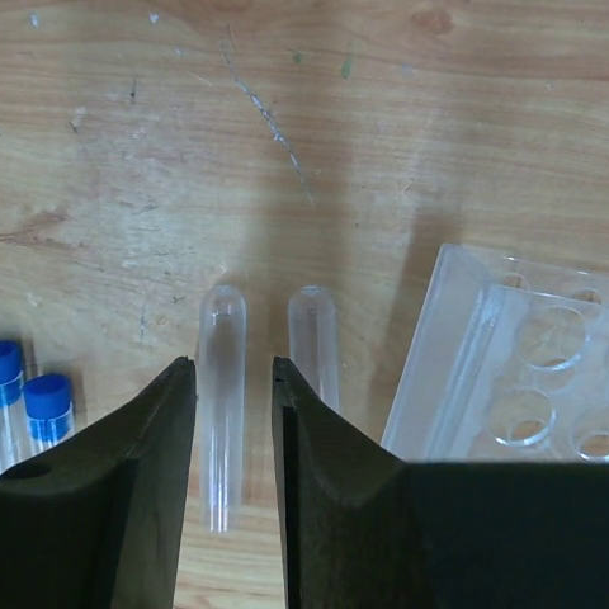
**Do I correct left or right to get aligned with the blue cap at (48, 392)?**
The answer is left.

